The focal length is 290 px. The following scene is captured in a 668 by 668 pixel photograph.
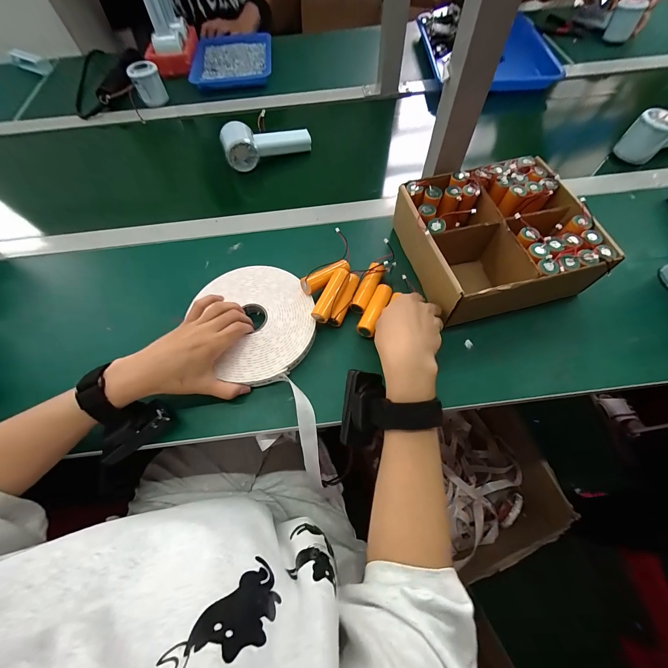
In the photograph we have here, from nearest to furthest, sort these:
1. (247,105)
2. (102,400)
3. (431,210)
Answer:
(102,400) → (431,210) → (247,105)

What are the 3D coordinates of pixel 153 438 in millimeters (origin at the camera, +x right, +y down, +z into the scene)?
(-196, 113, 319)

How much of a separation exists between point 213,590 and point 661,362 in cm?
50.2

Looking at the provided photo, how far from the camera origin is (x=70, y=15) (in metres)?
0.71

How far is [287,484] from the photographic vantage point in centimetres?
46.3

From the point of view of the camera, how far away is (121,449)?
30.0 cm

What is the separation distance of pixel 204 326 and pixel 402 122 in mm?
2497

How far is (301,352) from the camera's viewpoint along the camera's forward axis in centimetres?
34.5

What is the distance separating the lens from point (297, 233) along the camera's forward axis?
45.6 centimetres

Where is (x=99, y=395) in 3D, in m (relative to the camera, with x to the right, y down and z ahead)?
(-0.225, 0.059, 0.282)

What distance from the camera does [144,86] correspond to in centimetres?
59.7

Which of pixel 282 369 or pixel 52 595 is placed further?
pixel 282 369

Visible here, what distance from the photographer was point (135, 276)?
47.9 centimetres

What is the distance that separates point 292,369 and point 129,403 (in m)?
0.17

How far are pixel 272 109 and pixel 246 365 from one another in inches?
22.58

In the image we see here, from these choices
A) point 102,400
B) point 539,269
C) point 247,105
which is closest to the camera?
point 102,400

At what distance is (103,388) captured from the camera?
284 millimetres

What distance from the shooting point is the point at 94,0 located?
81.3 centimetres

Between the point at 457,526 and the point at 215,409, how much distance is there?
615 millimetres

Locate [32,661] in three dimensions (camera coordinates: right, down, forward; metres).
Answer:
(-0.141, 0.153, 0.138)

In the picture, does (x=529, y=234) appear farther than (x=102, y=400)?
Yes

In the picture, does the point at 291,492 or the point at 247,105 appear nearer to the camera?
the point at 291,492

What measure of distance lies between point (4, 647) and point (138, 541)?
0.08 meters
